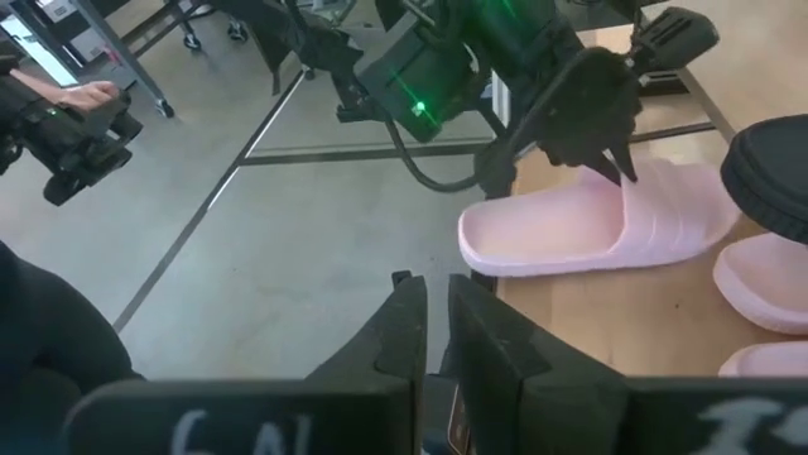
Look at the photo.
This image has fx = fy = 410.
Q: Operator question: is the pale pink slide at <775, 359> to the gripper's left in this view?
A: no
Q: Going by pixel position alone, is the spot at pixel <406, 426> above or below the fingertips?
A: below
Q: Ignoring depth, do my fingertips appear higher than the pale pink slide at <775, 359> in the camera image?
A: yes
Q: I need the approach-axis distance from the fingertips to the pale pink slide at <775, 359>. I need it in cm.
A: 12.7 cm
